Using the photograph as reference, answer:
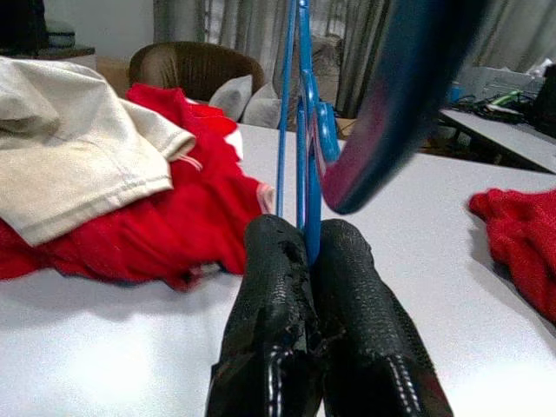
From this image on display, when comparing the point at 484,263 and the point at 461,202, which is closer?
the point at 484,263

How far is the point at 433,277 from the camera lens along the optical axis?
14.13 inches

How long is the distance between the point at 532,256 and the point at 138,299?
37.9 cm

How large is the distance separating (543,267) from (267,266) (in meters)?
0.39

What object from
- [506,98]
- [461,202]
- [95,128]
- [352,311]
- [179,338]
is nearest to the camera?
[352,311]

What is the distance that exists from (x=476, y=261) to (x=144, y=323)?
359 mm

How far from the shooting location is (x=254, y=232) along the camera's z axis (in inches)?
3.26

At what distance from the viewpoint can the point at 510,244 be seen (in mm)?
377

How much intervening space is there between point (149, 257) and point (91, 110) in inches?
6.35

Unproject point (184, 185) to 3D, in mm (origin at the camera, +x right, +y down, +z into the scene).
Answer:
(-89, -18, 330)

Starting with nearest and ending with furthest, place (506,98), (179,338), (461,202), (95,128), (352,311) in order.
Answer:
(352,311) → (179,338) → (95,128) → (461,202) → (506,98)

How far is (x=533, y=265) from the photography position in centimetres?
35.2

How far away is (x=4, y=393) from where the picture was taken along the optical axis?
0.19m

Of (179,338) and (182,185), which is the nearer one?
(179,338)

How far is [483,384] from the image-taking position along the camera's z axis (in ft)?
0.83

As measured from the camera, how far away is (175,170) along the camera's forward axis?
1.165 ft

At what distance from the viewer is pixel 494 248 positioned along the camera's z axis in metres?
0.39

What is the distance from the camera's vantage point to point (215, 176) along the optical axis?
1.098 feet

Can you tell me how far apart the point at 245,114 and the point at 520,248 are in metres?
1.13

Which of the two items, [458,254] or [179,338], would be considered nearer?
[179,338]

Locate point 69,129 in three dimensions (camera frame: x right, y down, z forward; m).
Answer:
(-0.194, -0.069, 0.321)

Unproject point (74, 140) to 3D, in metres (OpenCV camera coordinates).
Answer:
(-0.176, -0.056, 0.300)
